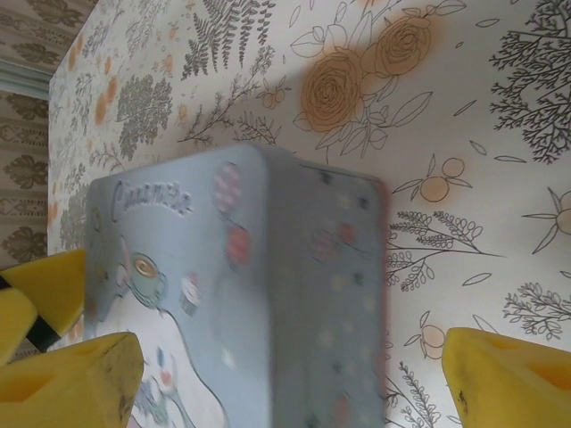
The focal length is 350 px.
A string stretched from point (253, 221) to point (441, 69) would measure 10 centimeters.
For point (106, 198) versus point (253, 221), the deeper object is point (106, 198).
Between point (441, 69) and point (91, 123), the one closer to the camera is point (441, 69).
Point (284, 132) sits 21 centimeters from the camera.
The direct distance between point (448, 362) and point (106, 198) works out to 18 centimeters.
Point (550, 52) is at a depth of 12 centimeters.
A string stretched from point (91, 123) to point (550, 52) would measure 49 centimeters.
